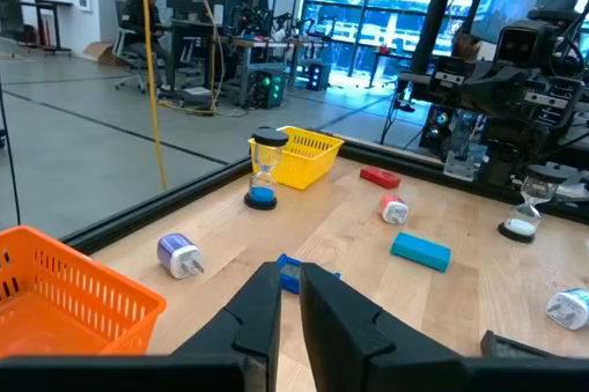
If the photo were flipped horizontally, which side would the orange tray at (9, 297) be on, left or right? Right.
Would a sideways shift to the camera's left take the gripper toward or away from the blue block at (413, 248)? Away from.
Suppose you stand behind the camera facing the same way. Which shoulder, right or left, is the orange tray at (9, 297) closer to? Left.
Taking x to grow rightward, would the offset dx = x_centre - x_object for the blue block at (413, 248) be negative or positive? Negative.
